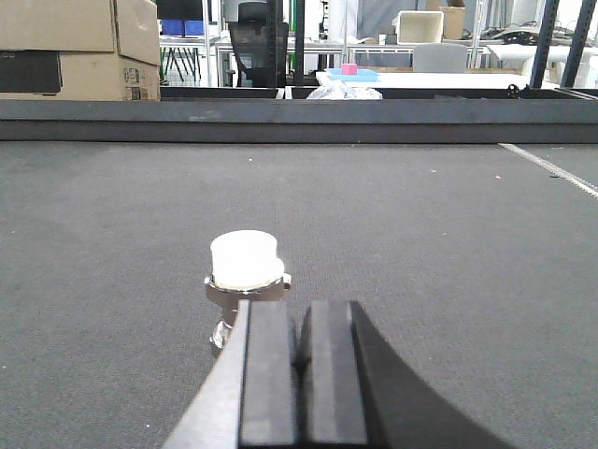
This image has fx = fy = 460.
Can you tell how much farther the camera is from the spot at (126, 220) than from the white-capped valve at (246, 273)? 28.7 centimetres.
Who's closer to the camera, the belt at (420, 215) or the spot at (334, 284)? The spot at (334, 284).
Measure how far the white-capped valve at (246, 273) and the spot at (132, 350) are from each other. 13.6 centimetres.
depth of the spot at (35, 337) 35.5 centimetres.
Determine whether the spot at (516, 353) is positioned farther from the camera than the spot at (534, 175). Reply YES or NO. NO.
